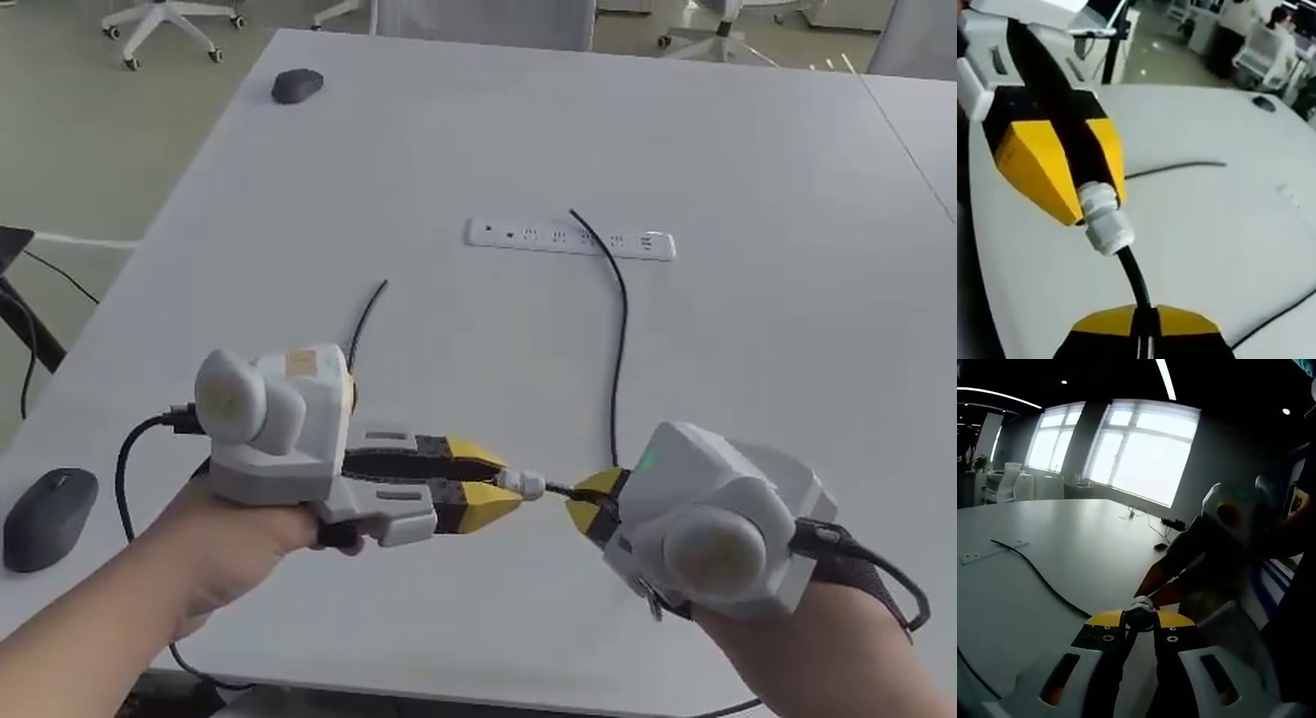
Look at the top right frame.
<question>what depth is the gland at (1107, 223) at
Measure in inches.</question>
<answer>Roughly 4 inches.</answer>
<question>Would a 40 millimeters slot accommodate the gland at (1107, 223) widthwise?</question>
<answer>Yes.</answer>
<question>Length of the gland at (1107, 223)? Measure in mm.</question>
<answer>Roughly 33 millimeters.</answer>
